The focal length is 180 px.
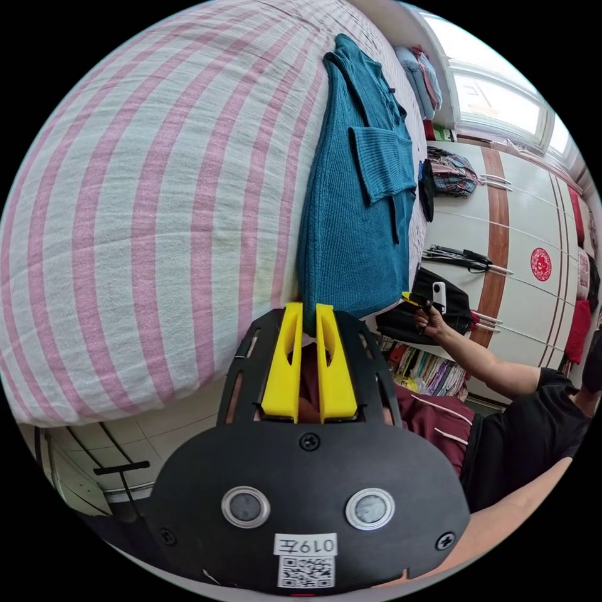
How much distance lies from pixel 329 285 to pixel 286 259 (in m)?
0.08

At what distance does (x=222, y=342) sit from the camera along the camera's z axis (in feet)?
0.42

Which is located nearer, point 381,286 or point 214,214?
point 214,214

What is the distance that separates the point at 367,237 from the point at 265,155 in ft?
0.70

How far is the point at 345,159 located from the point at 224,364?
0.28 m

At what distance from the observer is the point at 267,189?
12.4 cm

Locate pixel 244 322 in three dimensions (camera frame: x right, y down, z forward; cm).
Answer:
(-5.0, 1.4, 14.0)

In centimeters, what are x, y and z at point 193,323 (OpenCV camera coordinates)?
(-7.5, 1.3, 10.5)

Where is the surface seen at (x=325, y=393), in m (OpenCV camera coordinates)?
(0.009, 0.037, 0.067)

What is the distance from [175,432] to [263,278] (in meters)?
1.09

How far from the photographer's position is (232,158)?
94mm

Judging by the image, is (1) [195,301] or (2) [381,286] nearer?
(1) [195,301]

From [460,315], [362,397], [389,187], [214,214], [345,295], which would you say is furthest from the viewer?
[460,315]

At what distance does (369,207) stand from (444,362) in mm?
2066

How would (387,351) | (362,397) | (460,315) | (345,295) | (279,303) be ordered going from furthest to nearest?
(387,351), (460,315), (345,295), (279,303), (362,397)

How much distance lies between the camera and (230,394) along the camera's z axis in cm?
6.6

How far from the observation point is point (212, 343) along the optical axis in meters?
0.12

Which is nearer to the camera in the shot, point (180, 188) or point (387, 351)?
point (180, 188)

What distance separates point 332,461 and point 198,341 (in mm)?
111

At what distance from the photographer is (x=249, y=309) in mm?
141

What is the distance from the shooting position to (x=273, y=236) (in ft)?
0.46

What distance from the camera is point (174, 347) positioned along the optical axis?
9.7 cm

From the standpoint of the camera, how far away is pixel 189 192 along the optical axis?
81 mm
